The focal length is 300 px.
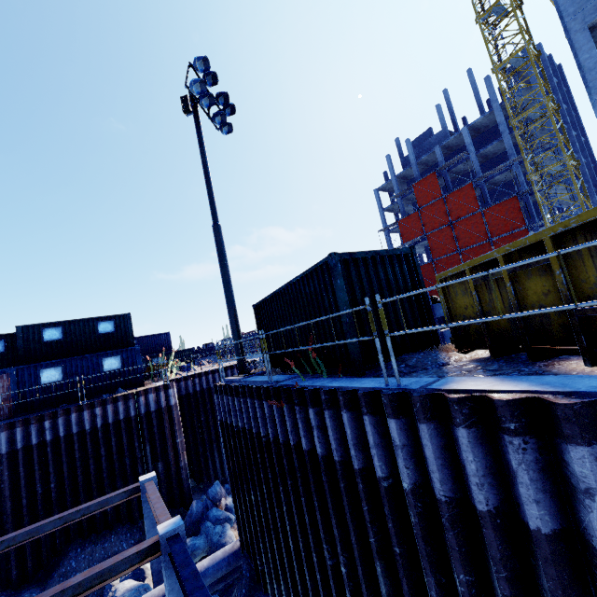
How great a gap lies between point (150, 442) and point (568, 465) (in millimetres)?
18423

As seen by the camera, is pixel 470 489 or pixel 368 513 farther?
pixel 368 513

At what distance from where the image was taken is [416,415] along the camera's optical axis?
150 inches

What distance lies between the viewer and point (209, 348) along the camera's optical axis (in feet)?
144

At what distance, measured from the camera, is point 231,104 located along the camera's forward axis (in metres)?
12.9

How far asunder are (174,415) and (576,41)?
88.9 feet

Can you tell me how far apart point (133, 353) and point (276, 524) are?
49.2 ft

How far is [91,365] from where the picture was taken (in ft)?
57.7

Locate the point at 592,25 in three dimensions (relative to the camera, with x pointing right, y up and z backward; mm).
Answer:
(13649, 12654, -13844)

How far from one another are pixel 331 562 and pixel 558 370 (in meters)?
5.40

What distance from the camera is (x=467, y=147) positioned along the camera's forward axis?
39875 millimetres

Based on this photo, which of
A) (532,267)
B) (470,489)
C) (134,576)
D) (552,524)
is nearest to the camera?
(552,524)

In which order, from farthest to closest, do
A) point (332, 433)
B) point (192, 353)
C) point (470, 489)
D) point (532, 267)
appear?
point (192, 353) > point (332, 433) > point (532, 267) > point (470, 489)

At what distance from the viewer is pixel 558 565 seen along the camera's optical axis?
2756mm

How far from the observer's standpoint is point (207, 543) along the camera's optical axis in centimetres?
1329

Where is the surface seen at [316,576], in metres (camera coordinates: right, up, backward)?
(0.39, -6.04, -6.48)

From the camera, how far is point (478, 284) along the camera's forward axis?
509 cm

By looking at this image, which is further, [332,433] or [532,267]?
[332,433]

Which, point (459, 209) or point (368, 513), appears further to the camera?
point (459, 209)

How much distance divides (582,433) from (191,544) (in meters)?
16.0

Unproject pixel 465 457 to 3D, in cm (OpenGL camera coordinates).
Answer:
(187, -178, -334)

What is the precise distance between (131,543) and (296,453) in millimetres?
14053

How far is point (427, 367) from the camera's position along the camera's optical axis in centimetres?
542
